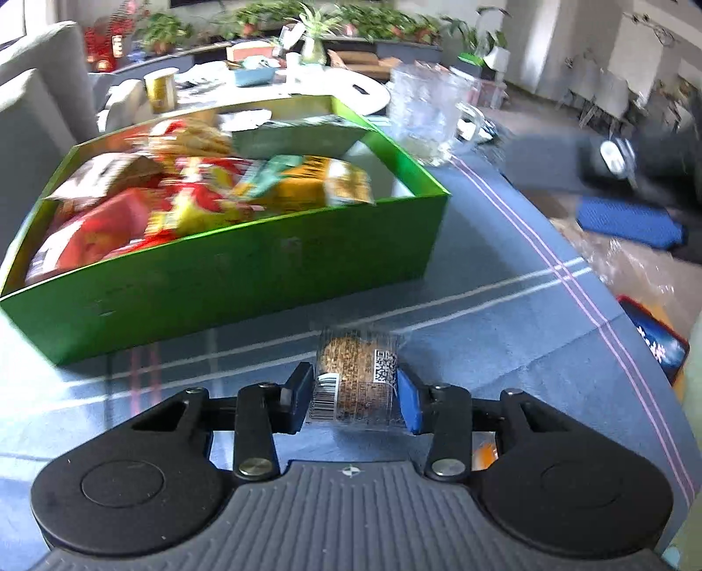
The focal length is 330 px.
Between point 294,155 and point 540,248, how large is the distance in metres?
0.22

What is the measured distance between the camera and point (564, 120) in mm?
2759

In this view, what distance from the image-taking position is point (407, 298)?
211 millimetres

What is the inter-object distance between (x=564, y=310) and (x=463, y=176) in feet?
0.60

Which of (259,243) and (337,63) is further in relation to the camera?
(337,63)

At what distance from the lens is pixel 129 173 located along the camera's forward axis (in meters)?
0.16

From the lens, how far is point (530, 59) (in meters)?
2.84

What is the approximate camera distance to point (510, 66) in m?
2.97

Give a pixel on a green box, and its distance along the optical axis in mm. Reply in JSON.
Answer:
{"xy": [246, 272], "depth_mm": 161}

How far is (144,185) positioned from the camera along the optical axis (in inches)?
6.62

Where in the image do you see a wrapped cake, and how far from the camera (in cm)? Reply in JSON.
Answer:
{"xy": [355, 377], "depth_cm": 13.8}

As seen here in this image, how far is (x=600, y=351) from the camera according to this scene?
19.3 centimetres

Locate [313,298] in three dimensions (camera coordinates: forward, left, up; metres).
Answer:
(0.198, 0.022, -0.003)

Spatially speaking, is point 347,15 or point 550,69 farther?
point 550,69

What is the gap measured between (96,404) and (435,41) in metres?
3.04

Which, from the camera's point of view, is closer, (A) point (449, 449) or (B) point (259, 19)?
(A) point (449, 449)

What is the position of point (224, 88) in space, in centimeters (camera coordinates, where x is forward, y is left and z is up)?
(78.2, 37.3, 60.6)

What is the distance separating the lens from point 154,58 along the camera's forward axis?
140.9 cm

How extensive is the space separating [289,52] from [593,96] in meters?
3.84
